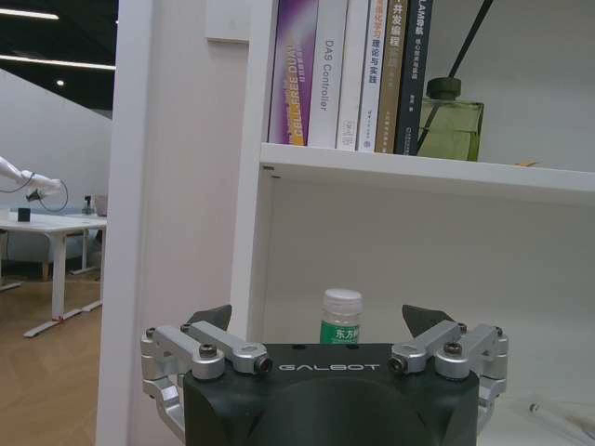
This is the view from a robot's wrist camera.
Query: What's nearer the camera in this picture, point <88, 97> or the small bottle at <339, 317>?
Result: small bottle at <339, 317>
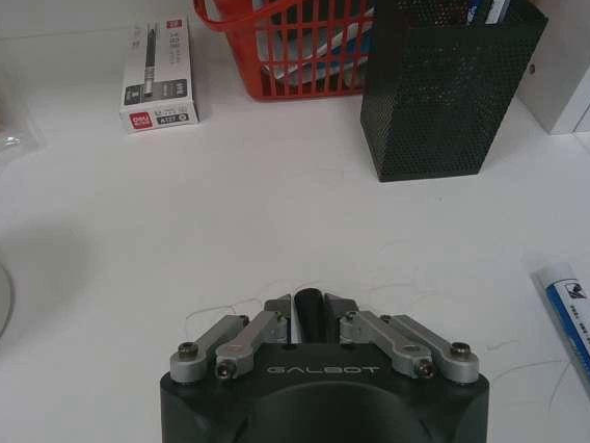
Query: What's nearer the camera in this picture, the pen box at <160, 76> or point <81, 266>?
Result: point <81, 266>
